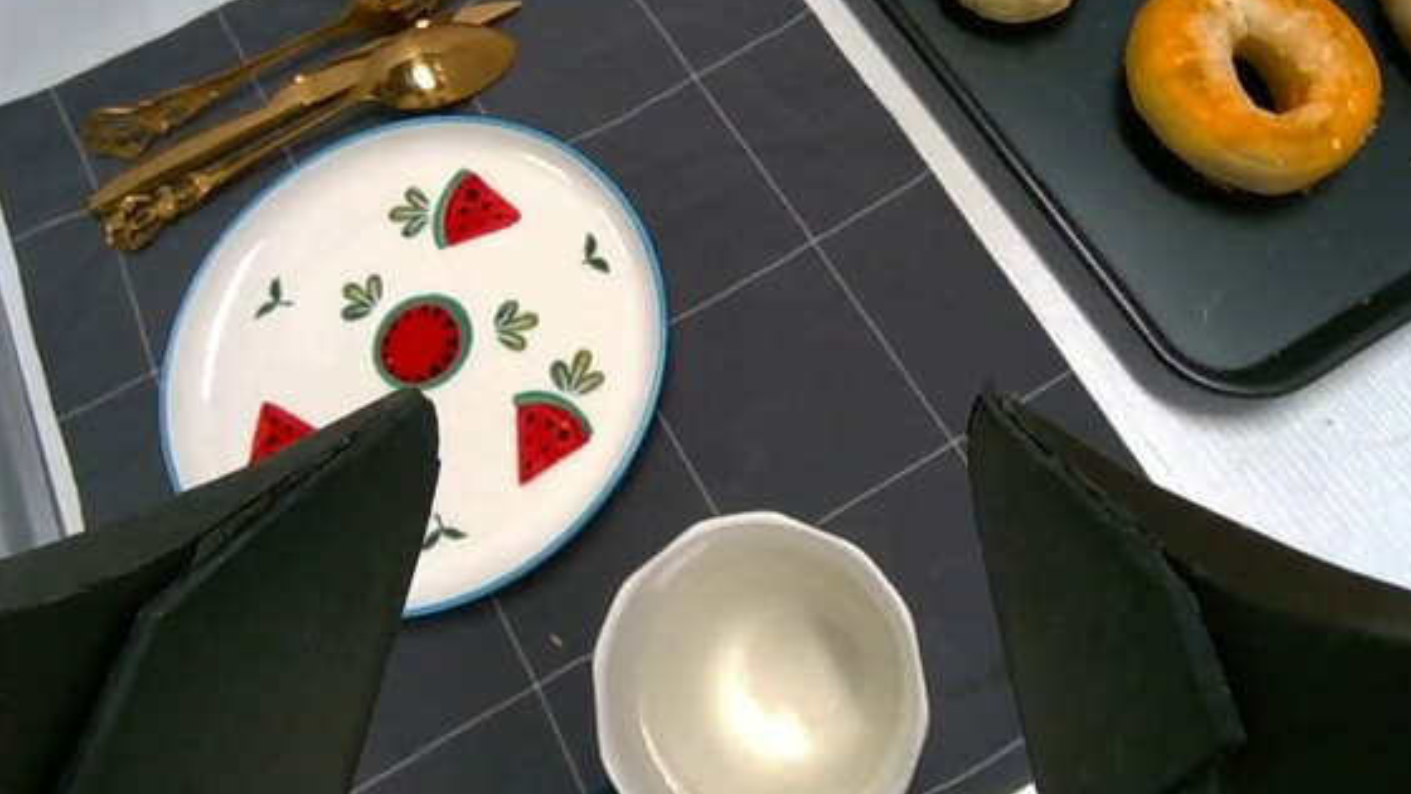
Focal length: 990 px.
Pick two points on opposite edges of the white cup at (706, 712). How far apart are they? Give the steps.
Actual size ~ 8.1 cm
Edges: (593, 678), (914, 776)
Size in the image = sqrt((914 - 593)**2 + (776 - 678)**2) = 336 px
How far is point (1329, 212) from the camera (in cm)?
38.0
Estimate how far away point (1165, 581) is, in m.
0.08
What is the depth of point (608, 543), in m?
0.37
